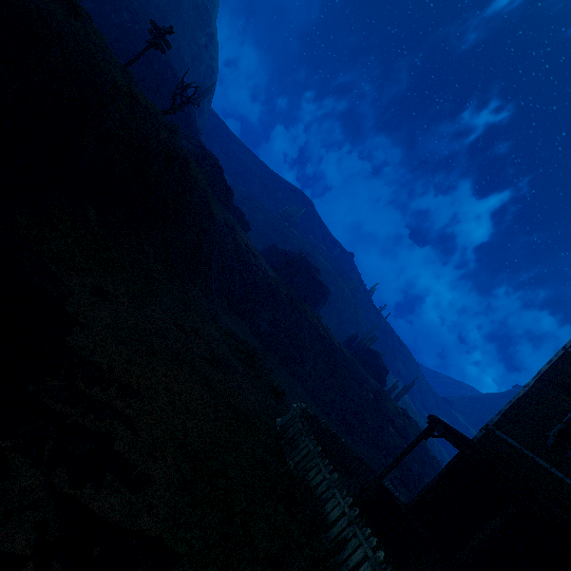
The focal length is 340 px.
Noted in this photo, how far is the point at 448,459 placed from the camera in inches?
2906

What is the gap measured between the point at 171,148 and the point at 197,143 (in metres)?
19.4

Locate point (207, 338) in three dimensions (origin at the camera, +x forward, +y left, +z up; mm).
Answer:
(12499, 2920, -1979)

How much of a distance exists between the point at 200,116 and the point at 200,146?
33.1 metres

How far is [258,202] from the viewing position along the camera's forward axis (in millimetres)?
73929

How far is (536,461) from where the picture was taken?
10370 millimetres

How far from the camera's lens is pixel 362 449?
24709 mm

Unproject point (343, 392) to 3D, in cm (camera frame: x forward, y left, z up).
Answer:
(2888, -496, -918)

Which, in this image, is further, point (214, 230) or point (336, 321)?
point (336, 321)

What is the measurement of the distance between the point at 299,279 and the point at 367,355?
12.0 metres

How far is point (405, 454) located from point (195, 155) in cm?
2936

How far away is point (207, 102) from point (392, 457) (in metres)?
64.4

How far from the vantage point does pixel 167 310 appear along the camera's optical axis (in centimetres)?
1081

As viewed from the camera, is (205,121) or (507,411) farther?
(205,121)

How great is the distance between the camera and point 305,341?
2802 centimetres

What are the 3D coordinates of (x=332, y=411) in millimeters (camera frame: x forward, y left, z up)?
(26524, -3735, -9948)

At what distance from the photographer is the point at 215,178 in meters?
31.3

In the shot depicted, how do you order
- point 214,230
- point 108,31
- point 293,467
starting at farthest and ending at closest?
point 108,31
point 214,230
point 293,467

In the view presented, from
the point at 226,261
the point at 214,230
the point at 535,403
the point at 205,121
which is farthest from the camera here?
the point at 205,121

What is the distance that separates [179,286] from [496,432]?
1285cm

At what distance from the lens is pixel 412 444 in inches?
443

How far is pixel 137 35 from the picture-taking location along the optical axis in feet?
108
